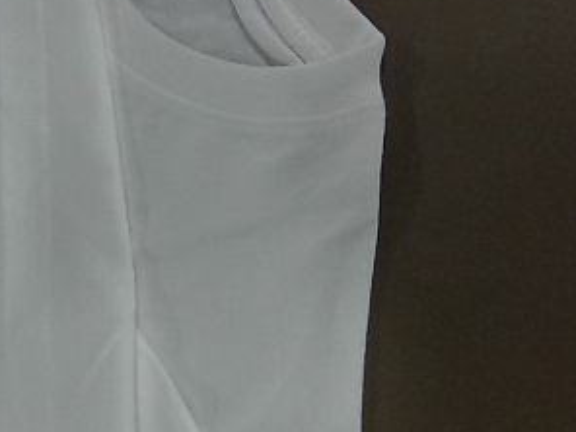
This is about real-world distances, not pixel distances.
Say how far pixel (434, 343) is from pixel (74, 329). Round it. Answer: 14 centimeters
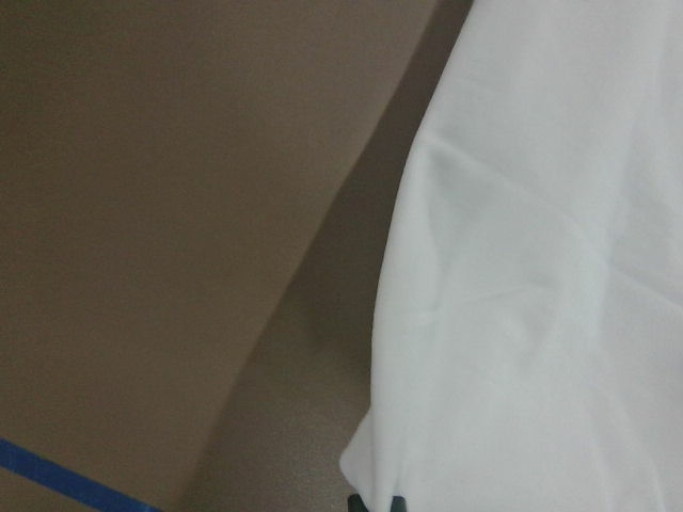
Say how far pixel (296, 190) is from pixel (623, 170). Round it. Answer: 14 centimeters
